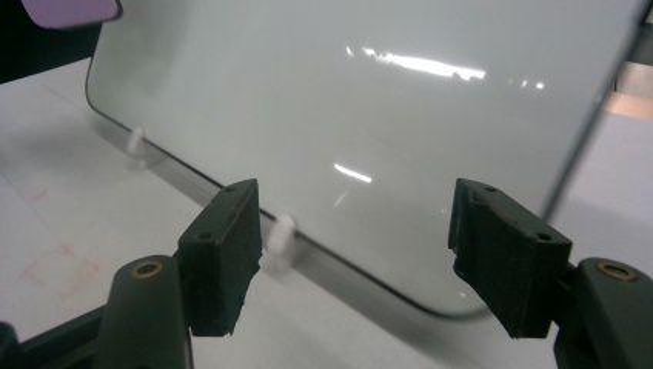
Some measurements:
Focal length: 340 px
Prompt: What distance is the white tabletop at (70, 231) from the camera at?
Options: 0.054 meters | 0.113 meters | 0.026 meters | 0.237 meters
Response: 0.237 meters

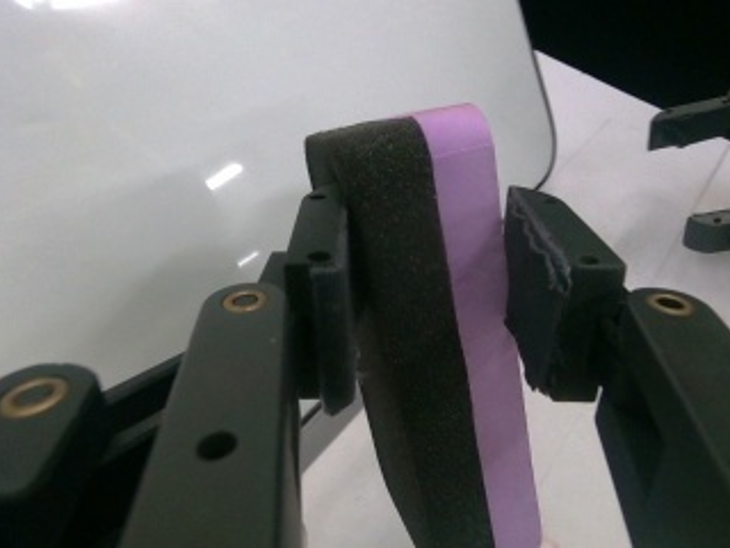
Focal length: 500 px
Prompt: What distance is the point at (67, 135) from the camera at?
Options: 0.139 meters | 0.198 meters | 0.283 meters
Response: 0.139 meters

